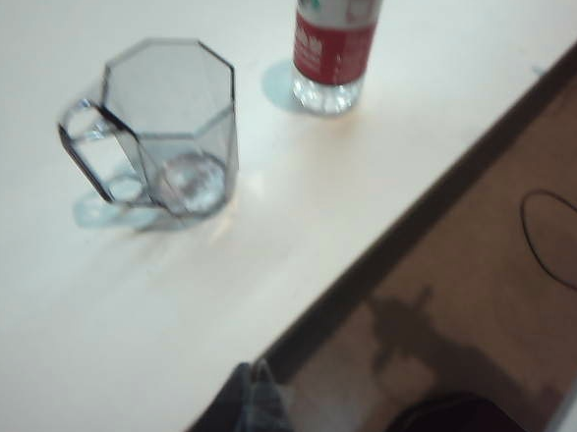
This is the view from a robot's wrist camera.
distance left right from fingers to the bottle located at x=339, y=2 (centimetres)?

right: 3.6 cm

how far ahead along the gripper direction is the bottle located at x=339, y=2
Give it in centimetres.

about 27.2 cm

